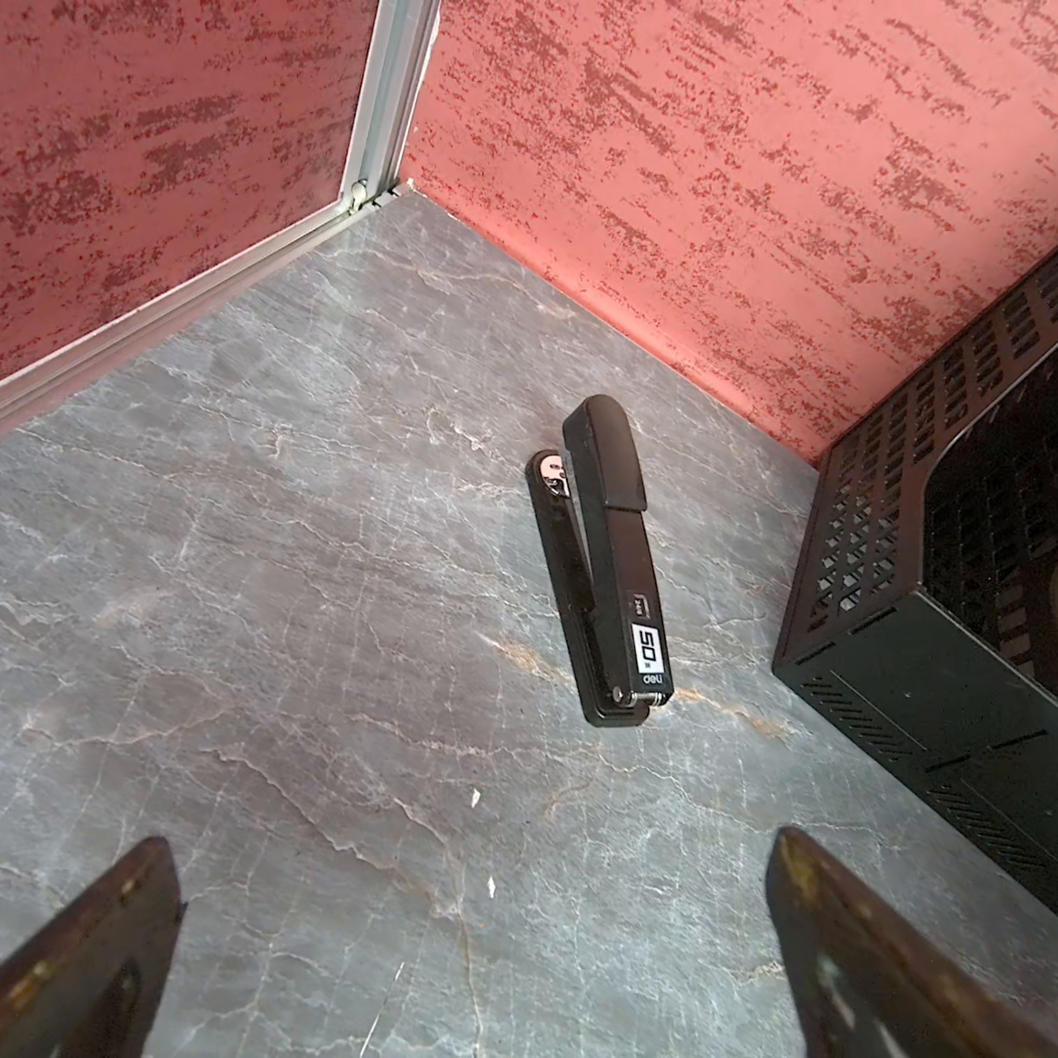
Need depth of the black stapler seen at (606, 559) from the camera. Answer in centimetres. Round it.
Estimated at 27 centimetres.
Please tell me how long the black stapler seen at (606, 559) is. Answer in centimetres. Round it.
Best guess, 15 centimetres.
